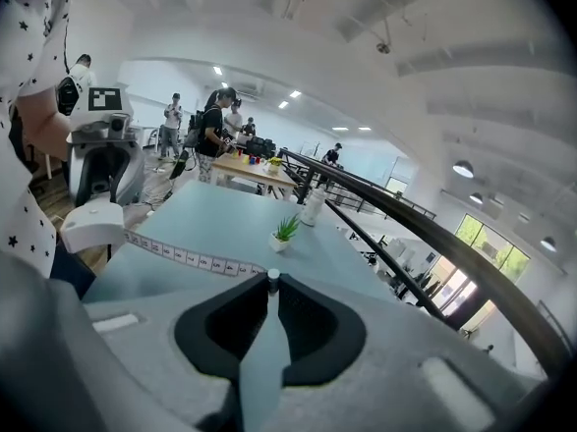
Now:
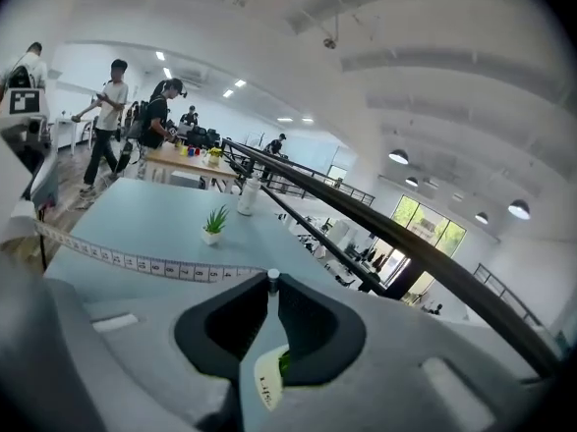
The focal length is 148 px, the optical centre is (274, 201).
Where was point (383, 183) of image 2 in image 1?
[446, 199]
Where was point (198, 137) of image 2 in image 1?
[255, 147]
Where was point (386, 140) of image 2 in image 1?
[449, 150]
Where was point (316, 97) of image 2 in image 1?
[373, 105]
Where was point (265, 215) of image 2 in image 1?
[327, 227]
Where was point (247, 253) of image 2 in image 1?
[312, 264]
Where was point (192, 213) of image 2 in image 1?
[258, 218]
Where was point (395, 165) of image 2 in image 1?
[459, 178]
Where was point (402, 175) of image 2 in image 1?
[466, 190]
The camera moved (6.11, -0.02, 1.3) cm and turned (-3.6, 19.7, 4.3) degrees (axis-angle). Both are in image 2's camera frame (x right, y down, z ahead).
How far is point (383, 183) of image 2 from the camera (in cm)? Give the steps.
Match in image 1: (446, 199)
Lens distortion: too large to triangulate
Depth ≈ 522.1 cm
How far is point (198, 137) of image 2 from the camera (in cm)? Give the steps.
Match in image 1: (255, 147)
Lens distortion: too large to triangulate
Depth ≈ 295.5 cm
